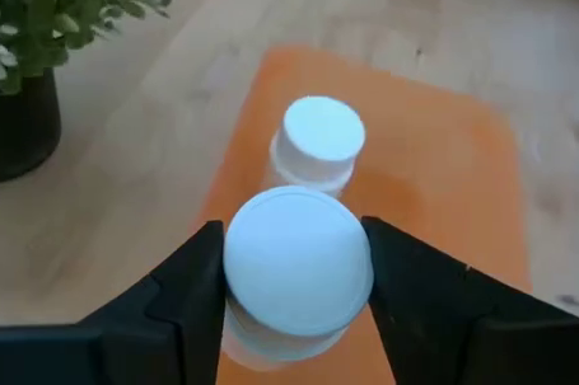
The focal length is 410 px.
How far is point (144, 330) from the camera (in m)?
0.052
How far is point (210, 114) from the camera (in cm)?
26.8
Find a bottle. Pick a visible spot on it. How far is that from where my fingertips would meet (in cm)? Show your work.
Where the fingertips would meet: pixel (289, 232), depth ≈ 11.0 cm
Bottle: pixel (317, 142), depth ≈ 18.5 cm
Ahead = object depth - fingertip depth = 18.5 - 11.0 = 7.5 cm
Right of the fingertips ≈ 1.9 cm
Down from the fingertips ≈ -2.7 cm
Total distance = √(ahead² + right² + down²) = √(7.5² + 1.9² + (-2.7)²) = 8.2 cm
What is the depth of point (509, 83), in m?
0.329
